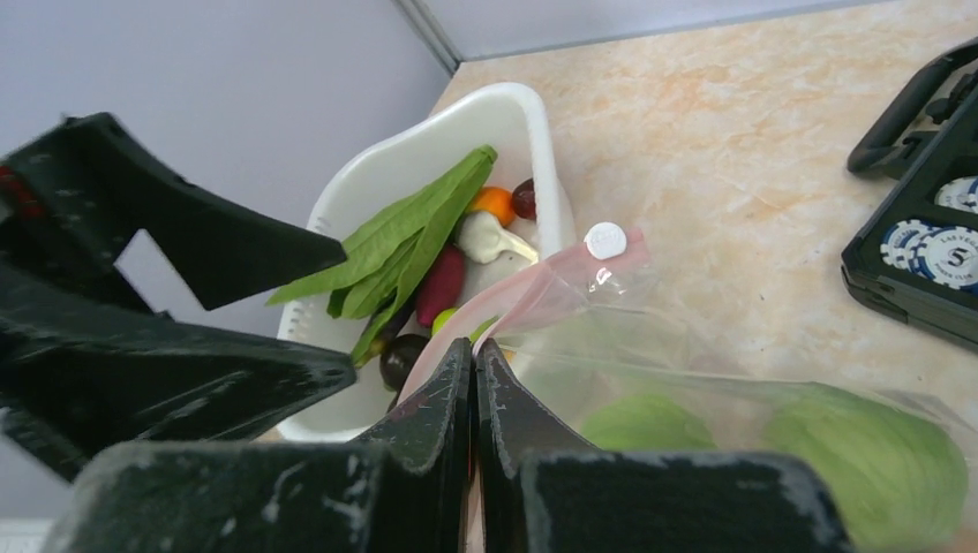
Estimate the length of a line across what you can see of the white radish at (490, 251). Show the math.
Real span ~ 4.7 cm
Opposite edges: (481, 263), (507, 232)
Span in pixels = sqrt((507 - 481)**2 + (263 - 232)**2) = 40 px
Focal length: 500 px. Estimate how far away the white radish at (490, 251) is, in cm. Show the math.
Depth = focal length * real span / span in pixels = 500 * 4.7 / 40 = 58.8 cm
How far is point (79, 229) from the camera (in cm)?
18.4
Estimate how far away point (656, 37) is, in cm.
63.9
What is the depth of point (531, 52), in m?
0.800
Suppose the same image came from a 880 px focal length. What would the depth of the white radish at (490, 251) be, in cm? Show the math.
Depth = focal length * real span / span in pixels = 880 * 4.7 / 40 = 103.4 cm
